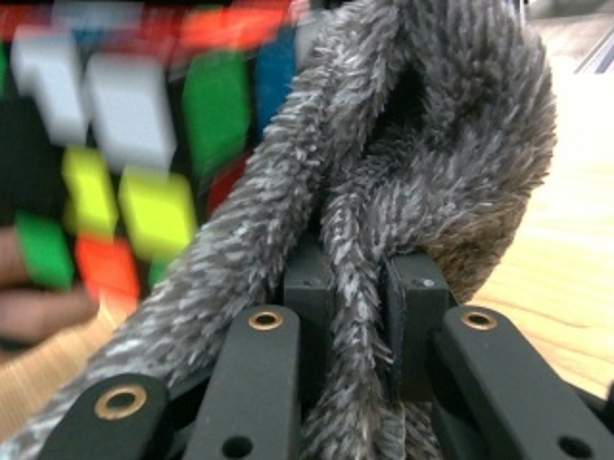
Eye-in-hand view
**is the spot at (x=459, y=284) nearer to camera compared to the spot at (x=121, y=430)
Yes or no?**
No

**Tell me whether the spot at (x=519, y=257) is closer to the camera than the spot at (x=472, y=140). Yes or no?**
No

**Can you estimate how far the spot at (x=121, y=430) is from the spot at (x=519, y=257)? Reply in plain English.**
Straight-line distance, the spot at (x=519, y=257) to the spot at (x=121, y=430): 25 cm.

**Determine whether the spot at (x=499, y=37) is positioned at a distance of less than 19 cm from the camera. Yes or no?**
Yes

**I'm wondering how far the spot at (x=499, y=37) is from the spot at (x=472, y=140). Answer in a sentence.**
The spot at (x=472, y=140) and the spot at (x=499, y=37) are 2 cm apart.

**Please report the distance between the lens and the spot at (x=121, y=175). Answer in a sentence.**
From the lens, the spot at (x=121, y=175) is about 7 cm away.

